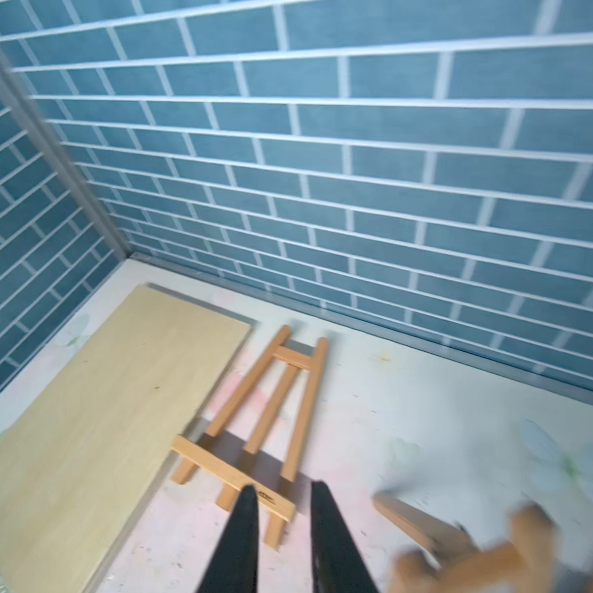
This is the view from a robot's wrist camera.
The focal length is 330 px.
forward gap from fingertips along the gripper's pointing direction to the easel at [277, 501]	7.9in
